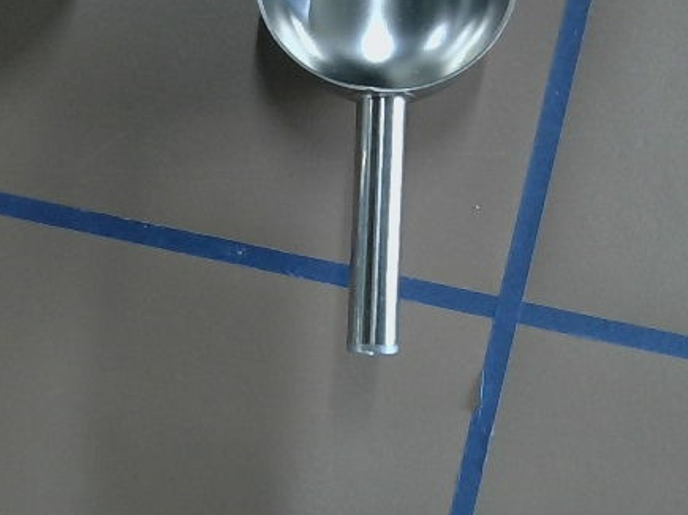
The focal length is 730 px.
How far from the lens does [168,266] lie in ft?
1.051

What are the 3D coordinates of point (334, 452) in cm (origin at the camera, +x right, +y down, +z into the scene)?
(-0.4, 8.6, 32.8)

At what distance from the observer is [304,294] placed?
1.053ft

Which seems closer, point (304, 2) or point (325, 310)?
point (304, 2)

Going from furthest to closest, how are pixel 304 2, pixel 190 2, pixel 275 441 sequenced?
pixel 275 441, pixel 190 2, pixel 304 2

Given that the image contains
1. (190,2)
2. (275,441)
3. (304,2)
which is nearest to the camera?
(304,2)

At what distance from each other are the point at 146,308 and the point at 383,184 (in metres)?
0.126

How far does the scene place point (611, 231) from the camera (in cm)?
31.6

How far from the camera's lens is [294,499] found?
33.1cm

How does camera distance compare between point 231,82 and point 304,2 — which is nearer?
point 304,2

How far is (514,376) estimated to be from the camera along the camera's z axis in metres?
0.324

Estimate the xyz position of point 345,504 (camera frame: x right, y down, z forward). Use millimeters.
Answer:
(1, 109, 331)

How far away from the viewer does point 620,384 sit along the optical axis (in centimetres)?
32.3

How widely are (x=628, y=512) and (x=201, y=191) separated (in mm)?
234

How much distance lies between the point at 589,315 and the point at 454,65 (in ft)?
0.416

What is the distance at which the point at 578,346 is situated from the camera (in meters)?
0.322

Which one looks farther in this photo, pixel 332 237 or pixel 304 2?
pixel 332 237

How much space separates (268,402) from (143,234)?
9.2 cm

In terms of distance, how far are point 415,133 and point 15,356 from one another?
0.664 ft

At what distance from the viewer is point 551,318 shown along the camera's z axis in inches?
12.61

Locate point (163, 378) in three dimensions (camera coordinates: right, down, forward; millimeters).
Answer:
(-80, 53, 326)

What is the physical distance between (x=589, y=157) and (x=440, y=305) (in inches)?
3.55

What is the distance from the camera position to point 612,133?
1.023 feet
